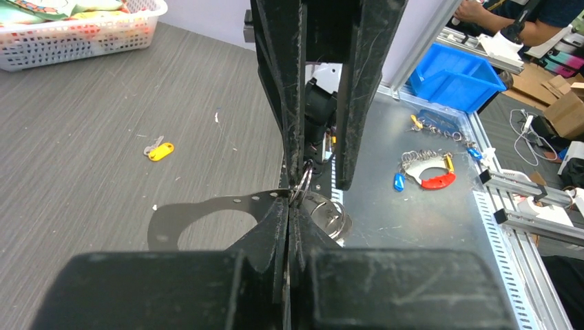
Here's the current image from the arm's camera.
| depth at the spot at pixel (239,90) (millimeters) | 692 |
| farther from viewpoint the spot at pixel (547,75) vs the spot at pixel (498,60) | spot at pixel (547,75) |
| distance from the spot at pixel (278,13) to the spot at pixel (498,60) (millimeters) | 1426 |
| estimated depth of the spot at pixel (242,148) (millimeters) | 592 |
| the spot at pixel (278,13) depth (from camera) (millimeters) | 111 |
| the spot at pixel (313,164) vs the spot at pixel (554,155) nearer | spot at pixel (313,164) |
